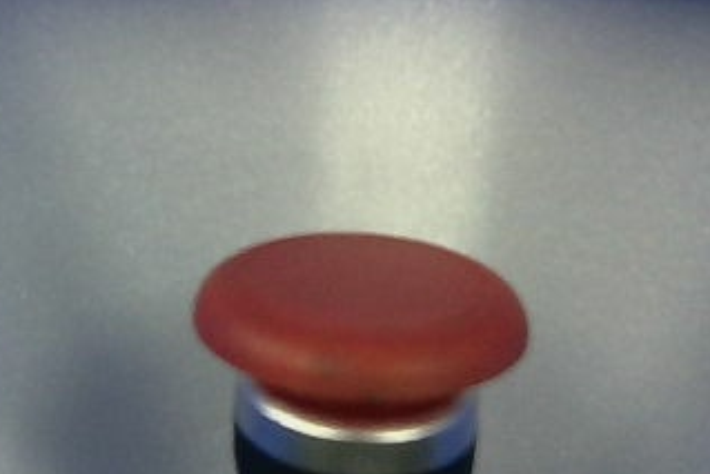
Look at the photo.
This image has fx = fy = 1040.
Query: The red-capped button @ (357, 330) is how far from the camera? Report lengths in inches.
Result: 4.9 in
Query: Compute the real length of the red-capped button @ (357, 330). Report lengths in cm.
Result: 4.2 cm
